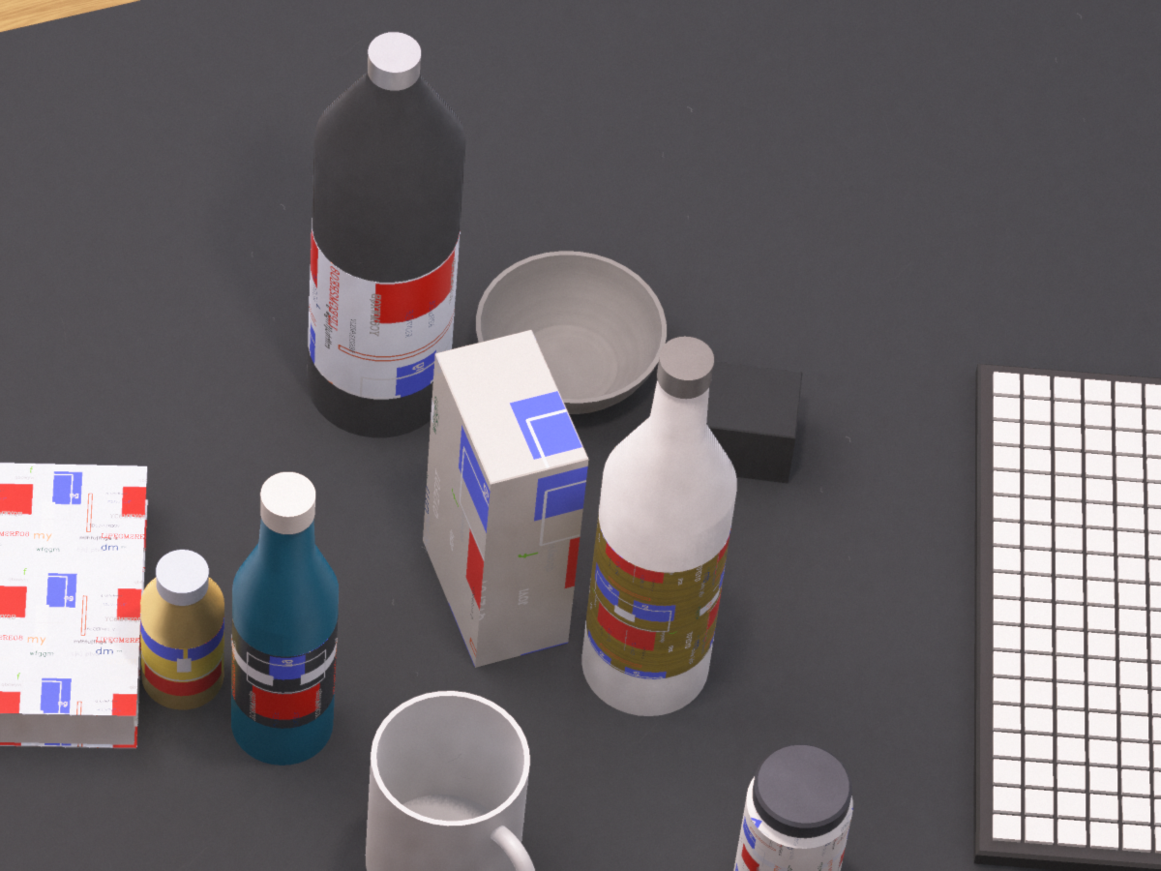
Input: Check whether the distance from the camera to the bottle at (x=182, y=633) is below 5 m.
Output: Yes.
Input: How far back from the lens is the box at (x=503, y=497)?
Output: 2.72 m.
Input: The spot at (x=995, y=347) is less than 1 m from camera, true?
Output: No.
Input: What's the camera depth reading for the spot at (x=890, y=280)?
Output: 3.05 m.
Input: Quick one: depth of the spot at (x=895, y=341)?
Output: 3.02 m.
